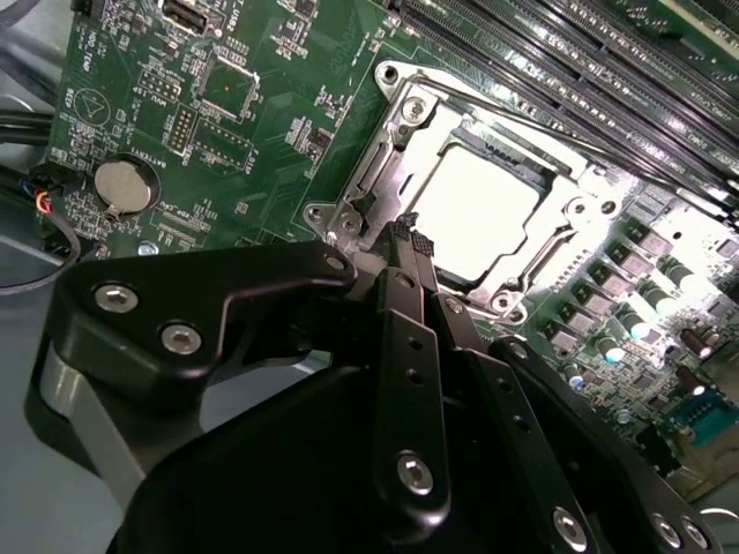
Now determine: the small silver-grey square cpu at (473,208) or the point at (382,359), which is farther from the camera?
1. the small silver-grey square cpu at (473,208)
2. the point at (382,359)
1

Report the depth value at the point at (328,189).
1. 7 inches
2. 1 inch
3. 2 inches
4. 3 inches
1

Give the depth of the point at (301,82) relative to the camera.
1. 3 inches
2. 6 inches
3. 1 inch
2

